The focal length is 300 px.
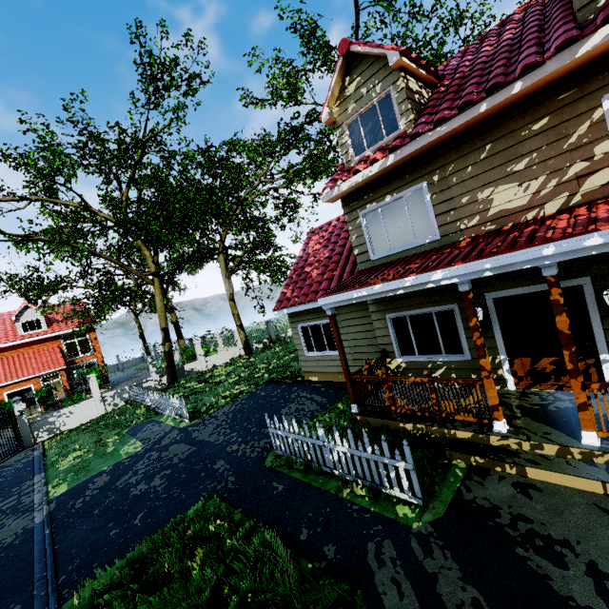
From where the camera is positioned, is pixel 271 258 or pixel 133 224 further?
pixel 271 258

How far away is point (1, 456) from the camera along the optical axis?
1427cm

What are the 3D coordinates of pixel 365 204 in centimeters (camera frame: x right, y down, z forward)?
(170, -278, 845)

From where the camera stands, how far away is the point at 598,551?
3.49m

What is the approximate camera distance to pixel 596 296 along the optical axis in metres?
5.51

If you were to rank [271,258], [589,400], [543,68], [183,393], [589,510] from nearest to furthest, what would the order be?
1. [589,510]
2. [589,400]
3. [543,68]
4. [183,393]
5. [271,258]

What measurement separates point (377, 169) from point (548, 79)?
3329 mm

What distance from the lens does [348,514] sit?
511cm

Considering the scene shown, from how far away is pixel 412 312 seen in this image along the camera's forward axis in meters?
8.13

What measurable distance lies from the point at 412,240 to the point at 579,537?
6.07 m

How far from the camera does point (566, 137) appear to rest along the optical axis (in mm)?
5344

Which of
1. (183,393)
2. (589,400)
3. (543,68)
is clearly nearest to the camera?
(589,400)

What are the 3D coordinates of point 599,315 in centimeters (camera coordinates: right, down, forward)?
(536, 20, 552)

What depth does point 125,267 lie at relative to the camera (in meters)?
19.0

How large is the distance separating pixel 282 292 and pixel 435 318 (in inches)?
283

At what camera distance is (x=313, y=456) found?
6590mm

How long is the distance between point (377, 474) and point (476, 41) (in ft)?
38.8

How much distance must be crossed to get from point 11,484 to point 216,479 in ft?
31.1

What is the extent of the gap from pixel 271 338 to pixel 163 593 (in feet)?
72.4

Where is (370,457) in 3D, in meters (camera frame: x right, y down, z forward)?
(1.16, 2.69, 5.36)

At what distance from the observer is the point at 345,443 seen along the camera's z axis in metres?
5.76

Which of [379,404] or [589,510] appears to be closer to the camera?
[589,510]
